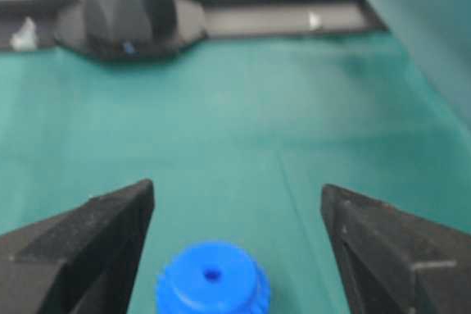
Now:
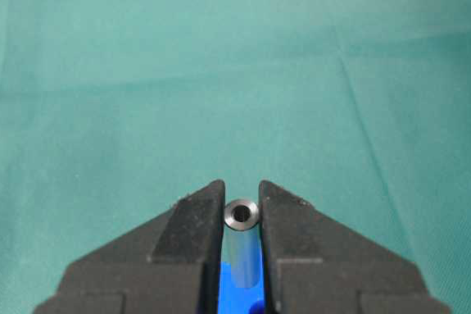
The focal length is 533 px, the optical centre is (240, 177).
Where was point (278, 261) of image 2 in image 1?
on the gripper
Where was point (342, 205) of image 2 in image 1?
[273, 237]
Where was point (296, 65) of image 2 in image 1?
[248, 153]
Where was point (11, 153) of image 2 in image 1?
[42, 199]
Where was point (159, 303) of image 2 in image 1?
on the gripper
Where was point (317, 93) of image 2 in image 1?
[261, 170]
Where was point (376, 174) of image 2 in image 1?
[298, 220]
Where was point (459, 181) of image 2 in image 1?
hidden
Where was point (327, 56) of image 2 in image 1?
[269, 149]
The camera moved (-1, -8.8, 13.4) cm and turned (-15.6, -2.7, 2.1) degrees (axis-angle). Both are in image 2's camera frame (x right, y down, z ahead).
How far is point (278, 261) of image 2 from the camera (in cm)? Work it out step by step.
In image 1: it moves with the camera, so can't triangulate
Estimated depth ≈ 10.5 cm
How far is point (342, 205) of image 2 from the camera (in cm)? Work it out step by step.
In image 1: (273, 237)
Lens distortion: small
With the camera's turn undone = (273, 237) rotated by (15.6, 2.7, -2.1) degrees = (298, 89)
Shift in y = 89 − 205 = -116 px
Pixels from centre = 89 − 177 = -88 px
Depth = (focal length × move down − pixels from centre × move ahead) ÷ shift = (533 × (-8.8) − (-88) × 13.4) ÷ (-116) = (-4690.4 − (-1179.2)) ÷ (-116) = -3511.2 ÷ (-116) = 30.3 cm
